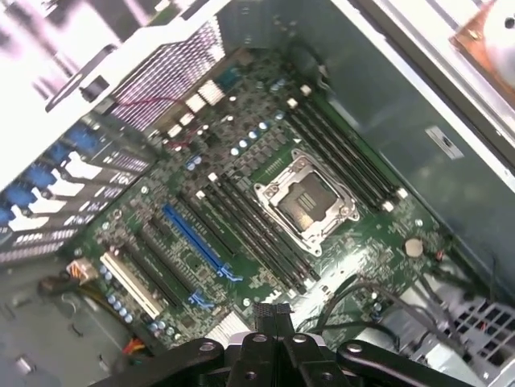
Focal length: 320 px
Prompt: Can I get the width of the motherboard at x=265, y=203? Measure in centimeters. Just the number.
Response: 31.4

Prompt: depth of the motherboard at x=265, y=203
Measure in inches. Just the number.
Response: 13.5

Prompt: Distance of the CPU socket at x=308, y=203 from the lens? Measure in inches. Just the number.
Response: 13.5

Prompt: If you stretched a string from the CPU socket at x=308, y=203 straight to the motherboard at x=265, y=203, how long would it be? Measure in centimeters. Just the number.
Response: 4.6

